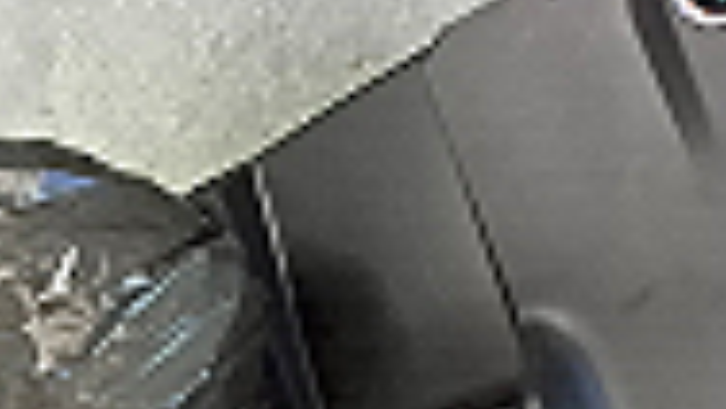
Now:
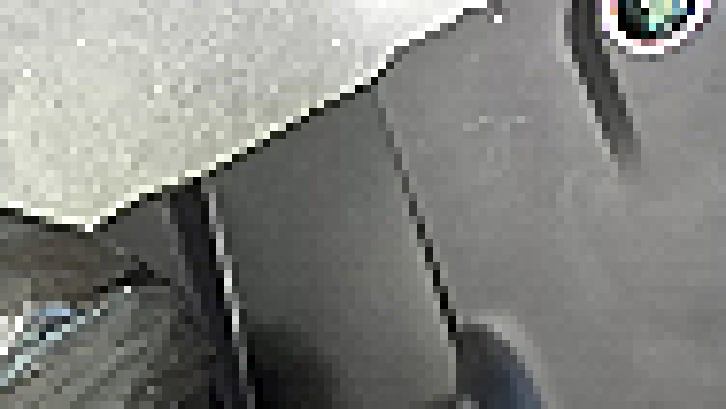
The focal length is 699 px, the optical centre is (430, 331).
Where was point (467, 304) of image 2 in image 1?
[528, 296]
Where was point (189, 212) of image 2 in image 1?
[241, 193]
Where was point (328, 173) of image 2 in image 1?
[379, 149]
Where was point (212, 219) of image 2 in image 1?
[264, 198]
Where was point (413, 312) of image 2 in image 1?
[473, 295]
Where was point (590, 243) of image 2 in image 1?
[659, 229]
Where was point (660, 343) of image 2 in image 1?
out of view
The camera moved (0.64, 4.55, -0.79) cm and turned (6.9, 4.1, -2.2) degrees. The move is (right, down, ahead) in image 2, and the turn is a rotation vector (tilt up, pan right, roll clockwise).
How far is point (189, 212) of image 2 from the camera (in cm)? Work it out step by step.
Same point in image 1: (241, 193)
Lens distortion: small
Corrected for the turn = (241, 193) rotated by (-6.9, -4.1, 2.2) degrees = (194, 269)
Parallax in y = 269 - 212 = 57 px
Pixels from centre = 269 - 331 = -62 px
Depth = (focal length * move down - pixels from centre * move ahead) / parallax = (699 * 4.55 - (-62) * (-0.79)) / 57 = (3180.45 - 48.98) / 57 = 3131.47 / 57 = 54.9 cm
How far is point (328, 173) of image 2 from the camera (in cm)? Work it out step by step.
Same point in image 1: (379, 149)
Lens distortion: small
Corrected for the turn = (379, 149) rotated by (-6.9, -4.1, 2.2) degrees = (335, 233)
Parallax in y = 233 - 173 = 60 px
Pixels from centre = 233 - 331 = -98 px
Depth = (focal length * move down - pixels from centre * move ahead) / parallax = (699 * 4.55 - (-98) * (-0.79)) / 60 = (3180.45 - 77.42) / 60 = 3103.03 / 60 = 51.7 cm
